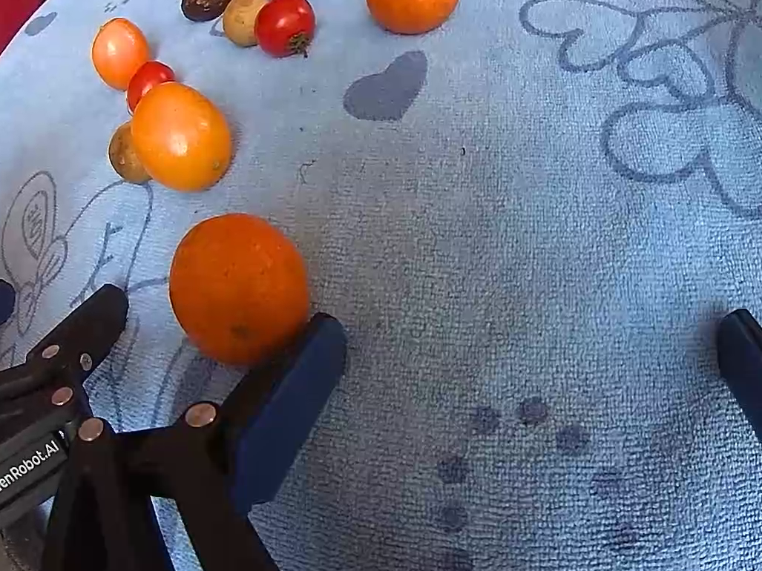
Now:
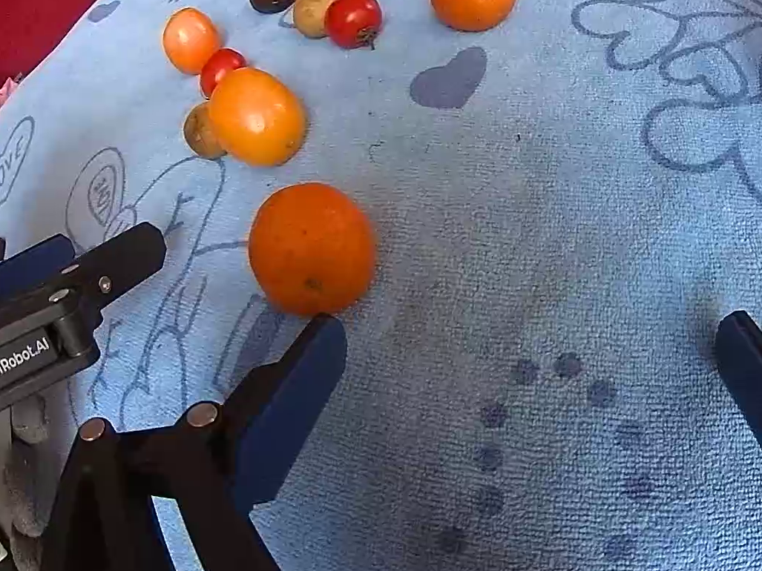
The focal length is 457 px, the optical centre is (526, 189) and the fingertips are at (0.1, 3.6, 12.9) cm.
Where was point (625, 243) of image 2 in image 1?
[588, 268]
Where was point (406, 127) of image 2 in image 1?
[341, 142]
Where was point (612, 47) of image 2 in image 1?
[564, 46]
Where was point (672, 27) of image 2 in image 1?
[629, 24]
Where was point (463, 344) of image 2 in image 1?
[412, 390]
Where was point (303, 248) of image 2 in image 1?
[226, 289]
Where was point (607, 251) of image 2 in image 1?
[569, 279]
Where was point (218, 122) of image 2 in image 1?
[141, 144]
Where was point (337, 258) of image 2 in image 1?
[264, 301]
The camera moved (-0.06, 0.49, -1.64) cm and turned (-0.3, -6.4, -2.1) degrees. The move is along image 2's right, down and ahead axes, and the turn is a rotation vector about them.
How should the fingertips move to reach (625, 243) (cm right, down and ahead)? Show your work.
In image 1: (588, 268)
Lens distortion: small
Without the rotation = (588, 268) rotated by (0.3, 6.4, 2.1) degrees = (638, 270)
Parallax in y = 270 - 243 = 27 px
Pixels from centre = 270 - 189 = 81 px
Depth = (focal length × move down - pixels from centre × move ahead) / parallax = (457 × 0.49 - 81 × (-1.64)) / 27 = (223.93 - (-132.84)) / 27 = 356.77 / 27 = 13.2 cm
Right of the camera = (x - centre x) × depth / focal length = (625 - 526) × 13.2 / 457 = 2.9 cm
Down from the camera = (y - centre y) × depth / focal length = (243 - 189) × 13.2 / 457 = 1.6 cm
Offset = (right, down, depth) - fingertips = (2.9, 1.6, 13.2) - (0.1, 3.6, 12.9) = (2.8, -2.0, 0.3) cm
Between the fingers? no
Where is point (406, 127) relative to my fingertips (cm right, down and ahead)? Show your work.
In image 1: (341, 142)
Lens distortion: small
Without the rotation = (341, 142) rotated by (0.3, 6.4, 2.1) degrees = (400, 136)
Parallax in y = 136 - 127 = 9 px, too small to triangulate
Depth ≈ 16.9 cm
Right of the camera ≈ -4.6 cm
Down from the camera ≈ -2.4 cm
Offset = (right, down, depth) - fingertips = (-4.6, -2.4, 16.9) - (0.1, 3.6, 12.9) = (-4.7, -6.0, 4.0) cm
Between the fingers? no
